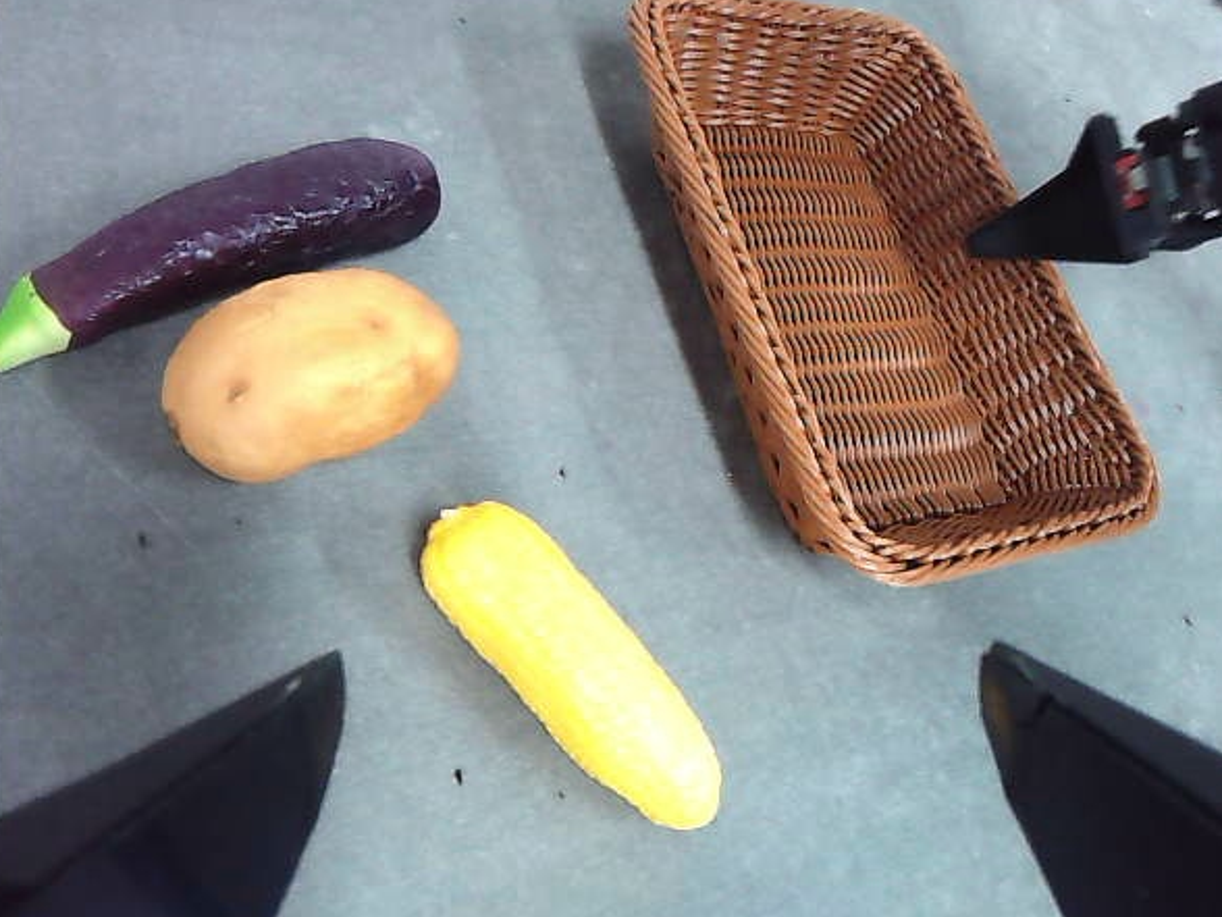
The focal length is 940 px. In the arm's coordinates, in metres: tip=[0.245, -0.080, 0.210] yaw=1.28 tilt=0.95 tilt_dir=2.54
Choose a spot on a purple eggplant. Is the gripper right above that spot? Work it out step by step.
Purple eggplant: at (237, 236)
Going straight down, the gripper lands at: (409, 879)
Gap right in the picture ≈ -0.090 m
Gap up in the picture ≈ 0.194 m
Picture right, in the arm's axes = (cos(yaw), sin(yaw)) = (cos(1.28), sin(1.28)) = (0.287, 0.958)
Picture up, in the arm's axes = (-sin(yaw), cos(yaw)) = (-0.958, 0.287)
Move = gap right * picture right + gap up * picture up = -0.090 * (0.287, 0.958) + 0.194 * (-0.958, 0.287) = (-0.212, -0.031) m
Target = tip + move = (0.245, -0.080) + (-0.212, -0.031) = (0.033, -0.111) m
Length of the move = sqrt((-0.212)^2 + (-0.031)^2) = 0.214 m
Lined up (within 0.02 m)? 0.214 >= 0.02, so no
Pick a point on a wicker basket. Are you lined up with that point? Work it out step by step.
Wicker basket: at (859, 529)
Going straight down, the gripper lands at: (409, 879)
Gap right in the picture ≈ 0.135 m
Gap up in the picture ≈ 0.117 m
Picture right, in the arm's axes = (cos(yaw), sin(yaw)) = (cos(1.28), sin(1.28)) = (0.287, 0.958)
Picture up, in the arm's axes = (-sin(yaw), cos(yaw)) = (-0.958, 0.287)
Move = gap right * picture right + gap up * picture up = 0.135 * (0.287, 0.958) + 0.117 * (-0.958, 0.287) = (-0.073, 0.163) m
Target = tip + move = (0.245, -0.080) + (-0.073, 0.163) = (0.172, 0.083) m
Length of the move = sqrt((-0.073)^2 + 0.163^2) = 0.179 m
Lined up (within 0.02 m)? 0.179 >= 0.02, so no
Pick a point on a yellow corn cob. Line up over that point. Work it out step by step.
Yellow corn cob: at (572, 658)
Going straight down, the gripper lands at: (409, 879)
Gap right in the picture ≈ 0.036 m
Gap up in the picture ≈ 0.062 m
Picture right, in the arm's axes = (cos(yaw), sin(yaw)) = (cos(1.28), sin(1.28)) = (0.287, 0.958)
Picture up, in the arm's axes = (-sin(yaw), cos(yaw)) = (-0.958, 0.287)
Move = gap right * picture right + gap up * picture up = 0.036 * (0.287, 0.958) + 0.062 * (-0.958, 0.287) = (-0.049, 0.052) m
Target = tip + move = (0.245, -0.080) + (-0.049, 0.052) = (0.196, -0.028) m
Length of the move = sqrt((-0.049)^2 + 0.052^2) = 0.071 m
Lined up to begin with (within 0.02 m)? 0.071 >= 0.02, so no
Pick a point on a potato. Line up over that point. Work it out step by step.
Potato: at (308, 371)
Going straight down, the gripper lands at: (409, 879)
Gap right in the picture ≈ -0.059 m
Gap up in the picture ≈ 0.134 m
Picture right, in the arm's axes = (cos(yaw), sin(yaw)) = (cos(1.28), sin(1.28)) = (0.287, 0.958)
Picture up, in the arm's axes = (-sin(yaw), cos(yaw)) = (-0.958, 0.287)
Move = gap right * picture right + gap up * picture up = -0.059 * (0.287, 0.958) + 0.134 * (-0.958, 0.287) = (-0.145, -0.018) m
Target = tip + move = (0.245, -0.080) + (-0.145, -0.018) = (0.100, -0.098) m
Length of the move = sqrt((-0.145)^2 + (-0.018)^2) = 0.146 m
Lined up to begin with (within 0.02 m)? 0.146 >= 0.02, so no
